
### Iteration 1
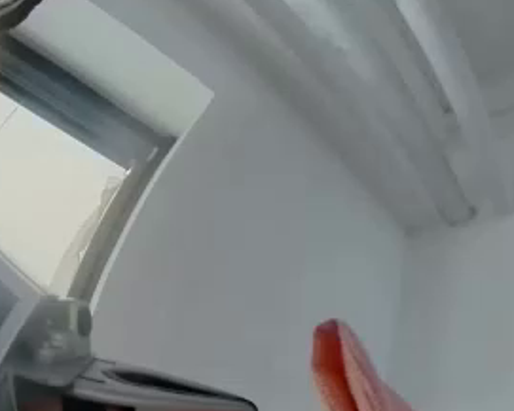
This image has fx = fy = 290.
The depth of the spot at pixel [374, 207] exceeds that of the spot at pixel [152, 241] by 53.5 centimetres.
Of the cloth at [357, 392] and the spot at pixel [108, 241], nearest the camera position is the cloth at [357, 392].

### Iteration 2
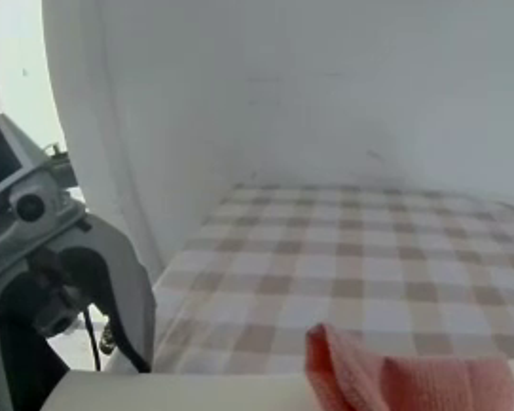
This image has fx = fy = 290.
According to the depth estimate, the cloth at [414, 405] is 7.6 centimetres from the camera.
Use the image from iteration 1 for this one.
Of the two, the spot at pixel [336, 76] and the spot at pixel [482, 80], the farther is the spot at pixel [482, 80].
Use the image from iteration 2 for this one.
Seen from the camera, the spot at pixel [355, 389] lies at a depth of 8.3 centimetres.

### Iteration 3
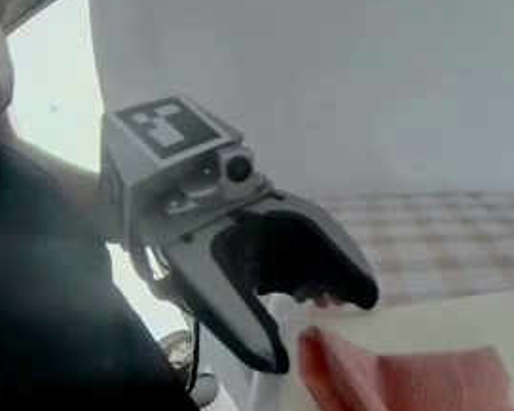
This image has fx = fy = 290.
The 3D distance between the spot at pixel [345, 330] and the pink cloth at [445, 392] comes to 7.8 centimetres.
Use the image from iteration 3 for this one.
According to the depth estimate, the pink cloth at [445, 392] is 7.7 centimetres from the camera.

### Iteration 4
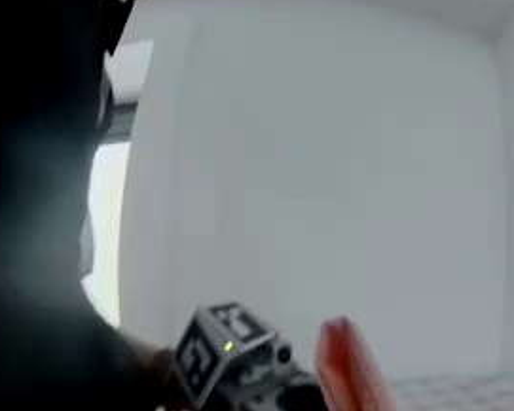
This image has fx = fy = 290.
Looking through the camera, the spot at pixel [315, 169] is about 75.5 centimetres away.
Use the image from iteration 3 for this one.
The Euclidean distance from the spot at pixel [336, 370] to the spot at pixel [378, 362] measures 2.0 centimetres.
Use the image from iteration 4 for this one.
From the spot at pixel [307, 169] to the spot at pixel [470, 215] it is 48.1 centimetres.
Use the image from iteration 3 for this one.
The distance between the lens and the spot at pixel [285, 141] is 64.1 centimetres.
